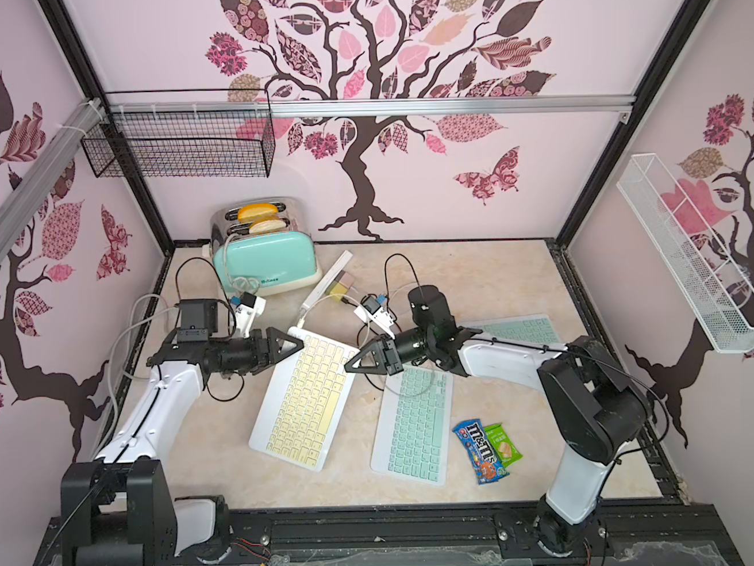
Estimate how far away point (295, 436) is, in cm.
79.4
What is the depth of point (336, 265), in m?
1.126
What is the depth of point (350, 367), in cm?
78.7
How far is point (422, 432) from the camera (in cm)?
87.6
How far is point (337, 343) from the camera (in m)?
0.796
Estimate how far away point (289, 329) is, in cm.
79.8
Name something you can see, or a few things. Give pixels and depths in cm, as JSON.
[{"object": "white power strip cord", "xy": [132, 328], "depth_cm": 105.8}]
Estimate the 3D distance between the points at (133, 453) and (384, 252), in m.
0.893
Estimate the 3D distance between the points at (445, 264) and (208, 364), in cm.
77.0
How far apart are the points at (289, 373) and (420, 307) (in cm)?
27.8
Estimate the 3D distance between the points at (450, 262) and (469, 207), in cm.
16.3
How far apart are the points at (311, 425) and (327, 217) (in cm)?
62.6
